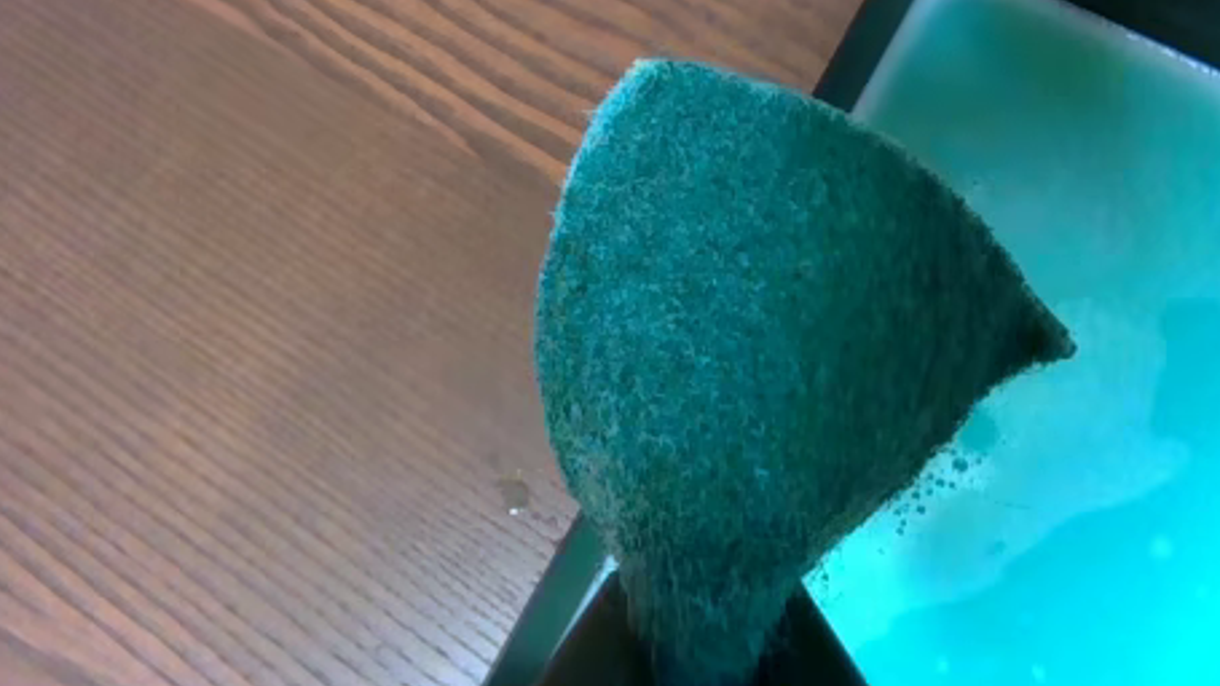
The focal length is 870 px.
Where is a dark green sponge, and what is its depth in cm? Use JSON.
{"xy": [792, 309], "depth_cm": 7.5}
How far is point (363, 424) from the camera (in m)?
0.253
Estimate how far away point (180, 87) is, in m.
0.274
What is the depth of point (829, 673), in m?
0.069
